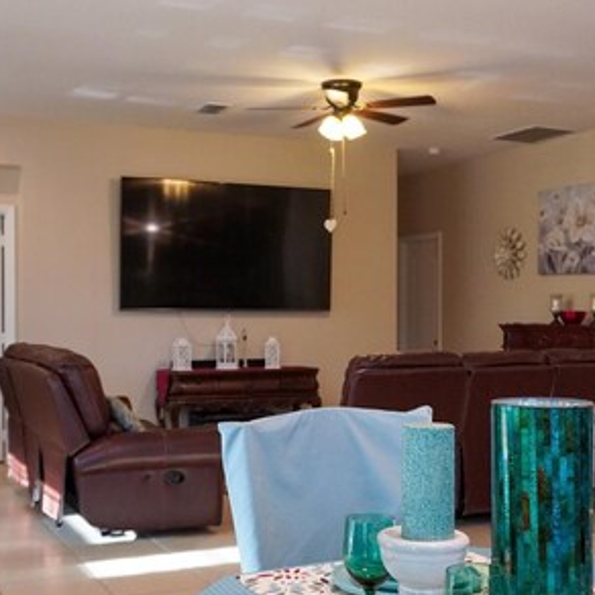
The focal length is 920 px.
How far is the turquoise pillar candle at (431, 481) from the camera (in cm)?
116.5
